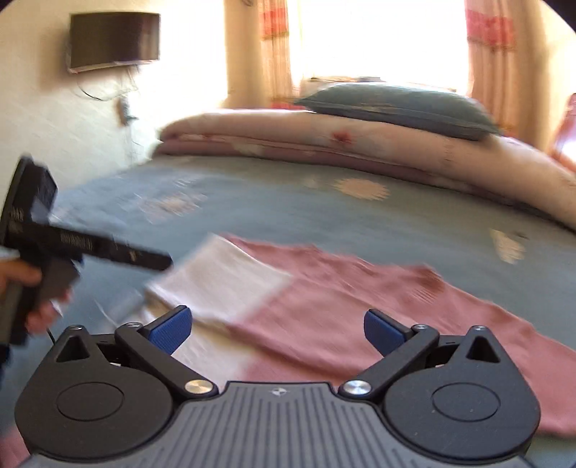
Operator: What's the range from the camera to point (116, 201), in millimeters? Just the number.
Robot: 666
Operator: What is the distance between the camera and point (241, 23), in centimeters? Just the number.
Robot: 202.7
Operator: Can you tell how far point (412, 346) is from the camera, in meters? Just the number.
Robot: 0.073
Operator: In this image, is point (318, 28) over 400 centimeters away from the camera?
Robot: No
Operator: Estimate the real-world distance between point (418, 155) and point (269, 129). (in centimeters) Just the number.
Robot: 52.3
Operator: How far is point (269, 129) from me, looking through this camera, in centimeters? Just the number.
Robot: 90.1
